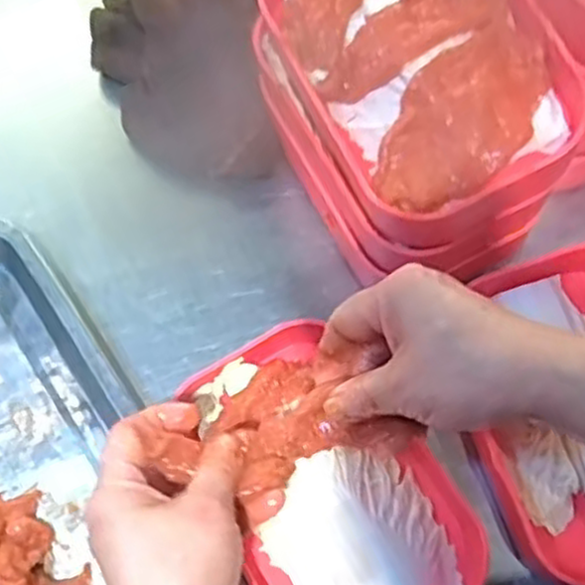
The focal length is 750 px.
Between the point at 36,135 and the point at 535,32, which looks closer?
the point at 535,32

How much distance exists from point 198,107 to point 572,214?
0.250m

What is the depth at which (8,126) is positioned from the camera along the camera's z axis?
22.25 inches

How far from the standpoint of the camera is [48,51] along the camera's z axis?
585 millimetres

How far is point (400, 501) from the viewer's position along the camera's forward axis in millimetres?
407

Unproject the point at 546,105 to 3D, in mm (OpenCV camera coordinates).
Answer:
(133, -92, 422)

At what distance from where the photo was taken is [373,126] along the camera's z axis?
1.441ft

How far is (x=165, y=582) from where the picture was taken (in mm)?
280

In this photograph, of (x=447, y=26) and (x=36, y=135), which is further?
(x=36, y=135)

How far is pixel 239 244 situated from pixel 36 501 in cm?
20.6

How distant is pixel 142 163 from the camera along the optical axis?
54.4 cm

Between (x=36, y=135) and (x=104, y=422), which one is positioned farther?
(x=36, y=135)

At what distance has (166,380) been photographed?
0.468 m

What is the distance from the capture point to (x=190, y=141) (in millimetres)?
536

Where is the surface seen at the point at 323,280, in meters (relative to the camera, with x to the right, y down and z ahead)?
(0.020, -0.003, 0.485)

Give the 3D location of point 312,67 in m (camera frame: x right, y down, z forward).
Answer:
(0.011, -0.115, 0.444)

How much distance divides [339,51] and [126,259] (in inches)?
7.32

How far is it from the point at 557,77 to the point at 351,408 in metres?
0.205

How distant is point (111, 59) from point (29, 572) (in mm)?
335

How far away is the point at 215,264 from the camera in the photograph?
0.506 meters

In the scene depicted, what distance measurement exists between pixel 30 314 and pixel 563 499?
341 millimetres
